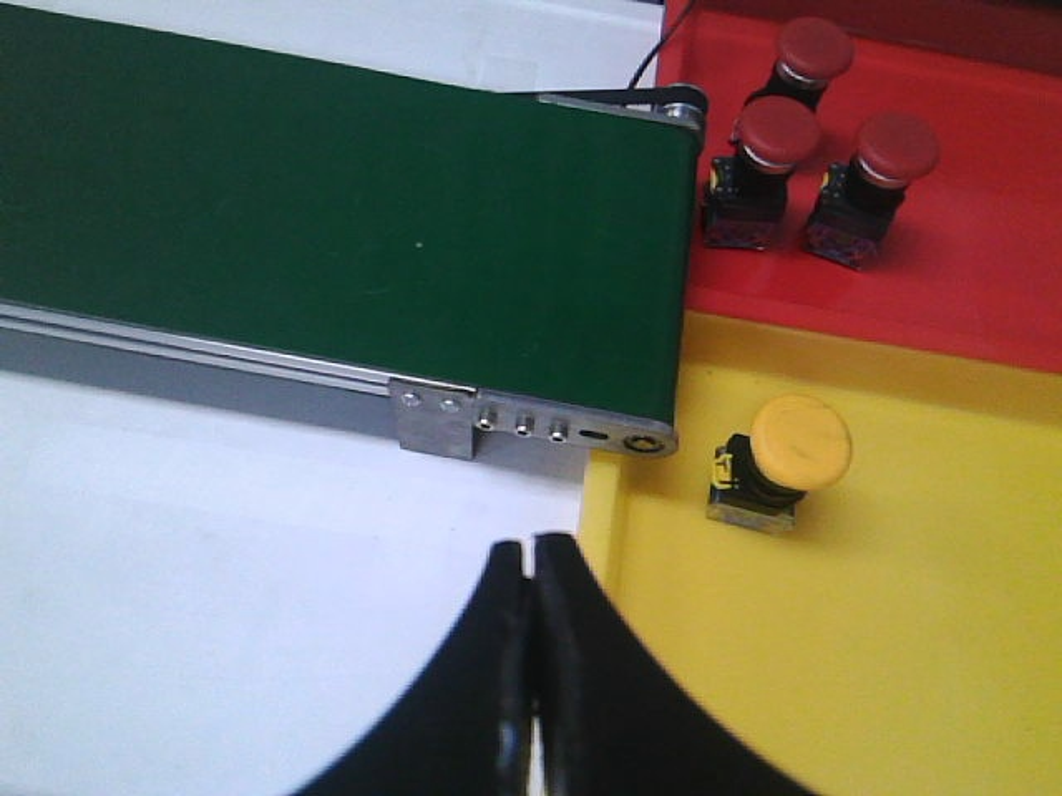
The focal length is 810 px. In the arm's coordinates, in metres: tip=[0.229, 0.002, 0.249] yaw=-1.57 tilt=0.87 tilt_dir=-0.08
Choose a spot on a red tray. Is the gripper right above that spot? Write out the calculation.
Red tray: pixel (979, 249)
Spot straight below the gripper: (495, 751)
Error right in the image ≈ 0.259 m
Error up in the image ≈ 0.243 m
Image right, in the arm's axes = (cos(yaw), sin(yaw)) = (cos(-1.57), sin(-1.57)) = (0.001, -1.000)
Image up, in the arm's axes = (-sin(yaw), cos(yaw)) = (1.000, 0.001)
Move = error right × image right + error up × image up = 0.259 × (0.001, -1.000) + 0.243 × (1.000, 0.001) = (0.243, -0.259) m
Target = tip + move = (0.229, 0.002) + (0.243, -0.259) = (0.472, -0.257) m
Length of the move = √(0.243² + (-0.259)²) = 0.355 m
Lined up (within 0.02 m)? 0.355 ≥ 0.02, so no
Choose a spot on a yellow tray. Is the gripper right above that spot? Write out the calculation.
Yellow tray: pixel (896, 665)
Spot straight below the gripper: (495, 751)
Error right in the image ≈ 0.166 m
Error up in the image ≈ 0.031 m
Image right, in the arm's axes = (cos(yaw), sin(yaw)) = (cos(-1.57), sin(-1.57)) = (0.001, -1.000)
Image up, in the arm's axes = (-sin(yaw), cos(yaw)) = (1.000, 0.001)
Move = error right × image right + error up × image up = 0.166 × (0.001, -1.000) + 0.031 × (1.000, 0.001) = (0.031, -0.166) m
Target = tip + move = (0.229, 0.002) + (0.031, -0.166) = (0.260, -0.164) m
Length of the move = √(0.031² + (-0.166)²) = 0.169 m
Lined up (within 0.02 m)? 0.169 ≥ 0.02, so no
